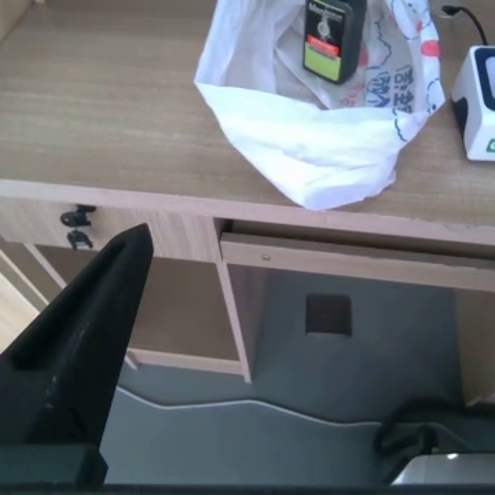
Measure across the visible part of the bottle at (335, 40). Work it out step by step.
Physical size ≈ 6.2 cm
Edge pixels: (305, 39), (360, 42)
Size in pixels = √((360 - 305)² + (42 - 39)²) = 55 px
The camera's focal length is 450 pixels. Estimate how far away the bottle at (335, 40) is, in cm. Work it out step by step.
Distance from the camera = focal length · physical size / size in pixels = 450 · 6.2 / 55 = 50.7 cm
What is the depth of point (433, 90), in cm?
44.1
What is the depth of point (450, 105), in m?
0.53
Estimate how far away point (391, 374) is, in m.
1.06
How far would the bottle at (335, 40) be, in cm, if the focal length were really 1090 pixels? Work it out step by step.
Distance from the camera = focal length · physical size / size in pixels = 1090 · 6.2 / 55 = 122.9 cm
